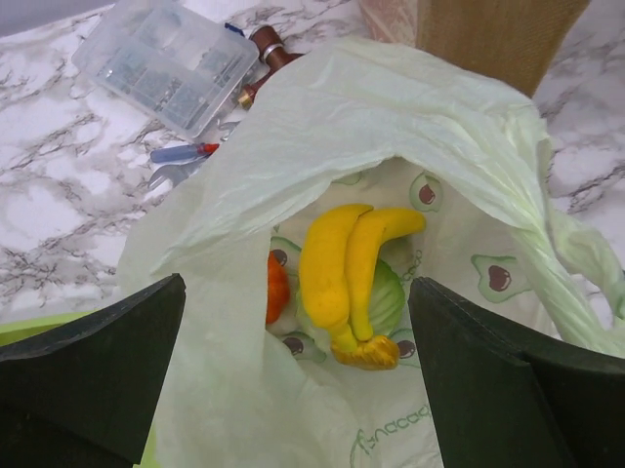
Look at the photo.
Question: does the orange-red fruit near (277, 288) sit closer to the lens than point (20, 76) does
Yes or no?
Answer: Yes.

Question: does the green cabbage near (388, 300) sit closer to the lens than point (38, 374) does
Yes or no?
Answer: No.

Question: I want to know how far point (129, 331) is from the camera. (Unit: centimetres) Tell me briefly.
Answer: Measured from the camera, point (129, 331) is 10.2cm away.

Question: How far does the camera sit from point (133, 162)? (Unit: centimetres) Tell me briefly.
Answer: From where the picture was taken, point (133, 162) is about 47.3cm away.

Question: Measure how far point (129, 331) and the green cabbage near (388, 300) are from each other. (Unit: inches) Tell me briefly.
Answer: From point (129, 331) to the green cabbage near (388, 300) it is 10.0in.

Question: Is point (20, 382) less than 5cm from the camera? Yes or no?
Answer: No.

